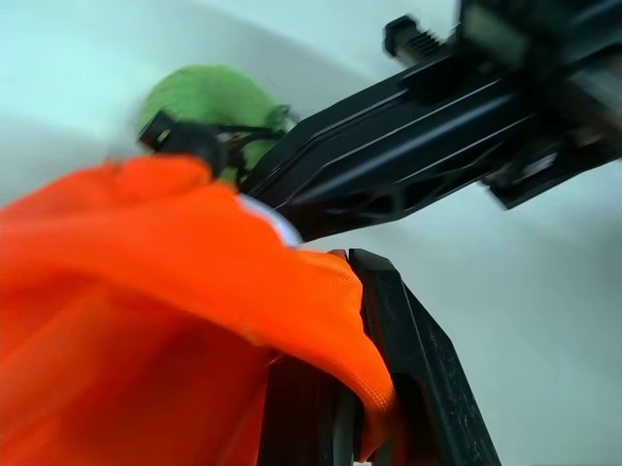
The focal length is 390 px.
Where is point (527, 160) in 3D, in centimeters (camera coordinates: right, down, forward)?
(5.7, -2.0, 10.0)

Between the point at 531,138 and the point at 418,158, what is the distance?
0.107 feet

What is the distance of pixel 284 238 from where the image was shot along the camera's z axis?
0.073 metres

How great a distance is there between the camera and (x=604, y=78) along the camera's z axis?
3.30 inches

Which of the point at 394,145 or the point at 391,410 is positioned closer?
the point at 391,410

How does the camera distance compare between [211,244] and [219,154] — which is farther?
[219,154]

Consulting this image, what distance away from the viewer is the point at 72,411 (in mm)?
76

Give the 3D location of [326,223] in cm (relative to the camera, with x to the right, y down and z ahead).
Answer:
(0.3, -0.3, 9.9)

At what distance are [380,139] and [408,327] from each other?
4.6cm

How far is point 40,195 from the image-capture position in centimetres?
8.8

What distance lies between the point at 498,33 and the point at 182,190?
0.082 meters

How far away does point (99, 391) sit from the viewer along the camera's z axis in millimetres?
77

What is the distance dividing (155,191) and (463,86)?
0.263 feet

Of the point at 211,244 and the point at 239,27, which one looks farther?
the point at 239,27

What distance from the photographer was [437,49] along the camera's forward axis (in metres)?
0.106

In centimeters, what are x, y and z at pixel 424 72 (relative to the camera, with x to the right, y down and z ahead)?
(2.9, -4.2, 9.8)

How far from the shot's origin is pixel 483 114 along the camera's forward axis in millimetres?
93

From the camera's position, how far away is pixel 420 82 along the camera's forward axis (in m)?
0.098

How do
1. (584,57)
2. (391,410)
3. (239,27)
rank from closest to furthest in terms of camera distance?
1. (391,410)
2. (584,57)
3. (239,27)

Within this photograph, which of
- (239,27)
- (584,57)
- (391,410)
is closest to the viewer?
(391,410)

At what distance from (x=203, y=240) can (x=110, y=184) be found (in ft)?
0.113

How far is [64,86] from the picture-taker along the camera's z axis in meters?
0.171
